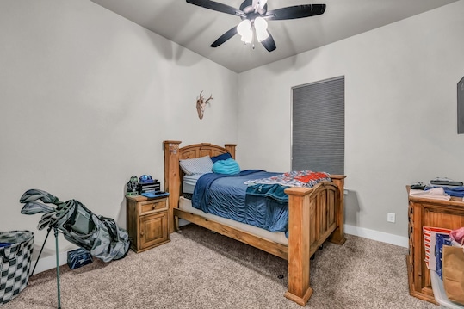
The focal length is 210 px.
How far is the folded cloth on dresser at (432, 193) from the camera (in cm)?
175.3
